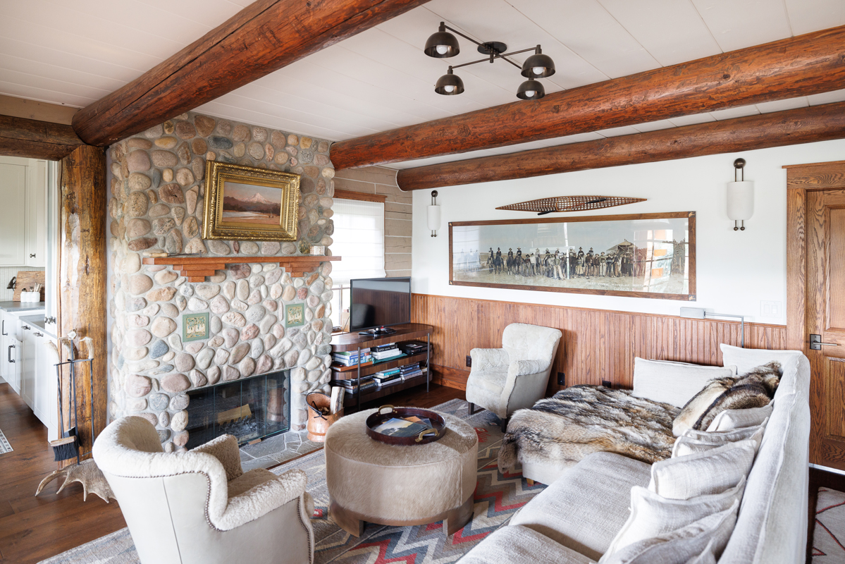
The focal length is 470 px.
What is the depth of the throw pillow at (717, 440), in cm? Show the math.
Edge pixels: (673, 444), (762, 436)
True size ≈ 32.6 cm
Apparent size = √((762 - 673)² + (444 - 436)²) = 89 px
Distance = focal length × true size / apparent size = 470 × 32.6 / 89 = 172.2 cm
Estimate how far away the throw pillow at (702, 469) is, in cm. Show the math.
Edge pixels: (648, 487), (753, 460)
True size ≈ 33.1 cm
Apparent size = √((753 - 648)² + (487 - 460)²) = 108 px
Distance = focal length × true size / apparent size = 470 × 33.1 / 108 = 144.0 cm
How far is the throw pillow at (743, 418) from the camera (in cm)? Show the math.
Edge pixels: (710, 424), (771, 413)
True size ≈ 26.4 cm
Apparent size = √((771 - 710)² + (424 - 413)²) = 62 px
Distance = focal length × true size / apparent size = 470 × 26.4 / 62 = 200.1 cm
